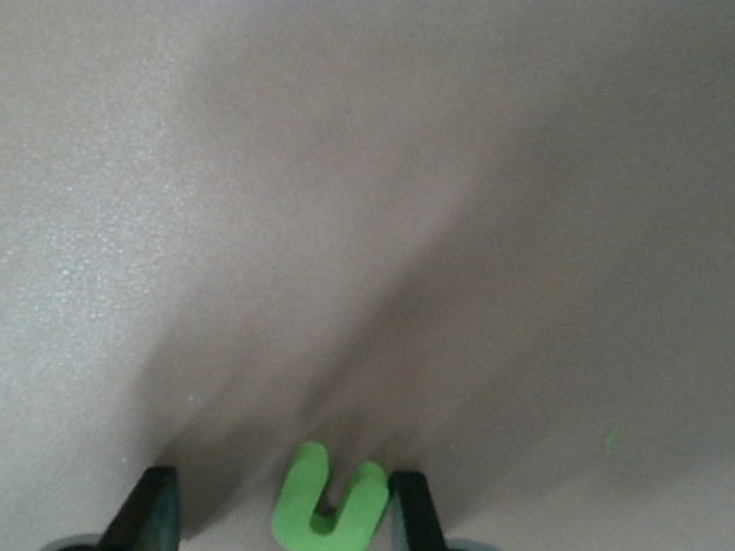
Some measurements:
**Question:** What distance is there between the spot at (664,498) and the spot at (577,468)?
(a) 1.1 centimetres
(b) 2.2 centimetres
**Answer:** b

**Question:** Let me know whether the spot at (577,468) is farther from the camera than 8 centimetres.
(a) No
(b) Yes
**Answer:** b

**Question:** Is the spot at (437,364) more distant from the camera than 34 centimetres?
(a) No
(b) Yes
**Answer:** a

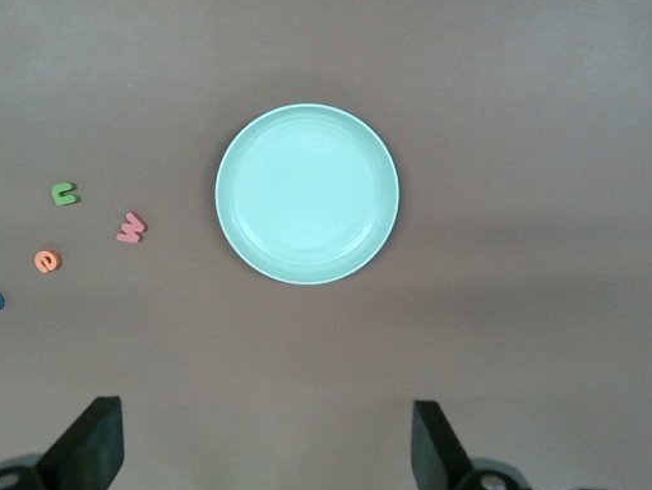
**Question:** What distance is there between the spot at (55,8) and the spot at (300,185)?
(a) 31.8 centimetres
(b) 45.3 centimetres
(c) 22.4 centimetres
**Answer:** a

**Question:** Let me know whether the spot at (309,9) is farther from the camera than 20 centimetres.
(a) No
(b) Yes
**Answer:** b

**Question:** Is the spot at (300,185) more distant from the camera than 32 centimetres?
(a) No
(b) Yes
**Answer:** b

